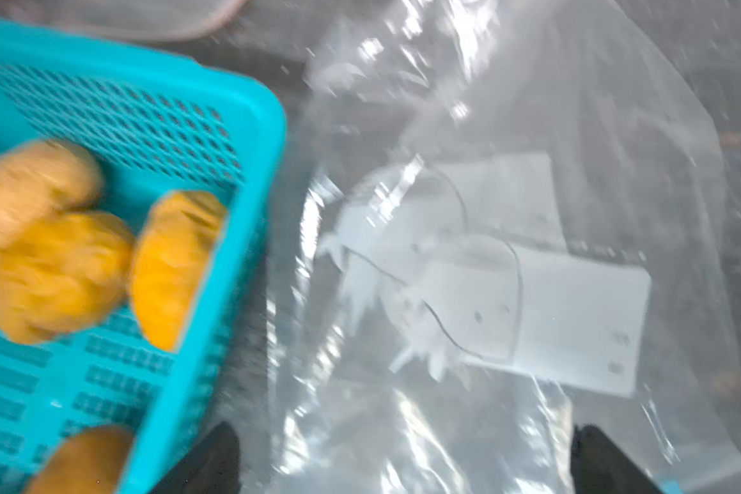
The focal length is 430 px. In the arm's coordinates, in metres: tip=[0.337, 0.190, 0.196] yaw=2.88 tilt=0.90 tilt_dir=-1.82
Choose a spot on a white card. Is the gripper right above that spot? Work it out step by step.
White card: at (551, 319)
Spot straight below the gripper: (415, 424)
Gap right in the image ≈ 0.089 m
Gap up in the image ≈ 0.059 m
Image right, in the arm's axes = (cos(yaw), sin(yaw)) = (cos(2.88), sin(2.88)) = (-0.966, 0.259)
Image up, in the arm's axes = (-sin(yaw), cos(yaw)) = (-0.259, -0.966)
Move = gap right * image right + gap up * image up = 0.089 * (-0.966, 0.259) + 0.059 * (-0.259, -0.966) = (-0.101, -0.034) m
Goal = tip + move = (0.337, 0.190) + (-0.101, -0.034) = (0.236, 0.156) m
Length of the move = sqrt((-0.101)^2 + (-0.034)^2) = 0.107 m
Lined up (within 0.02 m)? 0.107 >= 0.02, so no
